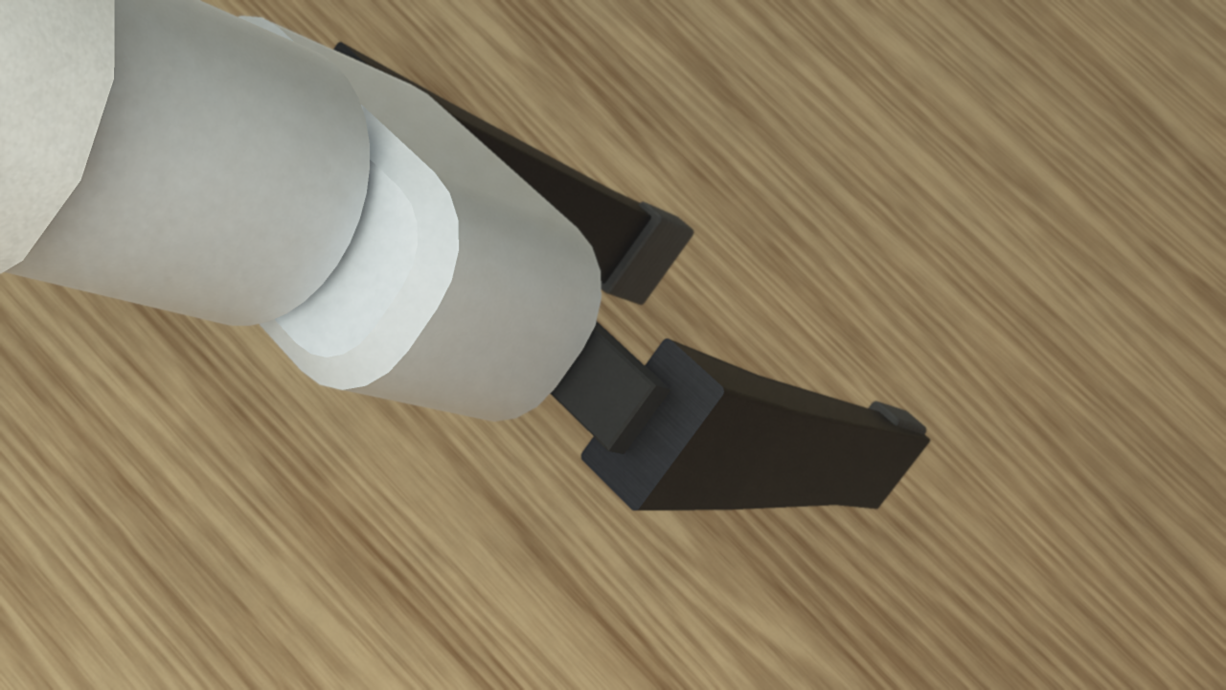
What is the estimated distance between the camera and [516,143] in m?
0.392

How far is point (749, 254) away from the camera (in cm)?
58.0

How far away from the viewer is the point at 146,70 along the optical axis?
230 millimetres

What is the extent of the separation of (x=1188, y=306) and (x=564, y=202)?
11.98 inches

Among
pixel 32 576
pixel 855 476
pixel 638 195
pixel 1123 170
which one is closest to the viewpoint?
pixel 855 476

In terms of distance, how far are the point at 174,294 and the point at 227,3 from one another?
343mm

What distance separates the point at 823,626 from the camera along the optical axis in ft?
1.681

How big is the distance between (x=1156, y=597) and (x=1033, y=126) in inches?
7.37

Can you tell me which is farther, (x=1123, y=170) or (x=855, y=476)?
(x=1123, y=170)

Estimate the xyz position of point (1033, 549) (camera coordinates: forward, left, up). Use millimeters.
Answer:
(548, -130, -63)

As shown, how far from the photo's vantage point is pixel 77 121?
0.214 m

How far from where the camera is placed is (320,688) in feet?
1.513

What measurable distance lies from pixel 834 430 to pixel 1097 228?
12.47 inches

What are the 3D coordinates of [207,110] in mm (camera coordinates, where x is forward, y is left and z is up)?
(239, 55, 32)

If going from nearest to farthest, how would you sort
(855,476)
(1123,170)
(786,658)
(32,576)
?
(855,476)
(32,576)
(786,658)
(1123,170)

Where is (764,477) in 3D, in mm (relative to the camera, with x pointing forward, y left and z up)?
(334, -29, -25)

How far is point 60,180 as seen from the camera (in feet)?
0.706

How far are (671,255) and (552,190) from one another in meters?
0.051

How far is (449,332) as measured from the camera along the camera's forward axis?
271 millimetres

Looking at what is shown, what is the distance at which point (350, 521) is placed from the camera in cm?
48.9

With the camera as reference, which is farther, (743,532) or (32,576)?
(743,532)

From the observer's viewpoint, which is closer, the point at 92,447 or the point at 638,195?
the point at 92,447

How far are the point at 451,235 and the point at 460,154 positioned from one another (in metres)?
0.033
